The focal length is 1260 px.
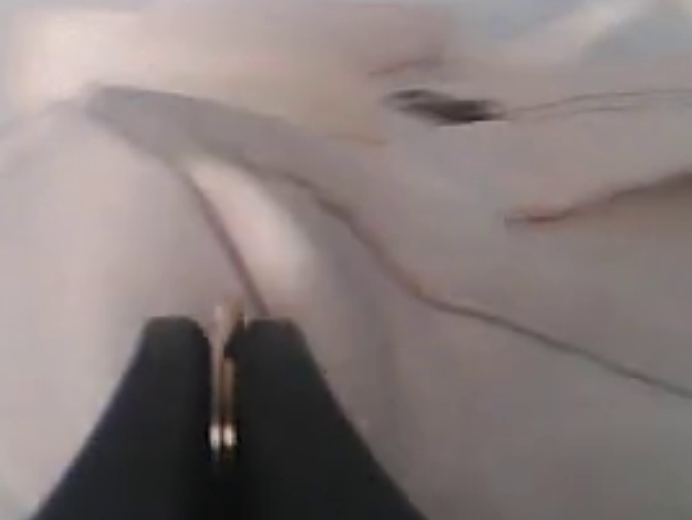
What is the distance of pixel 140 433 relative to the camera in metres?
0.094

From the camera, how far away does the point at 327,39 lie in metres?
0.372

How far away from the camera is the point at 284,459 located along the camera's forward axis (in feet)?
0.303

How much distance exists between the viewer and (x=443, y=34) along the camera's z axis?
1.332 feet

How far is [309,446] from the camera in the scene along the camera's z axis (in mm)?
94
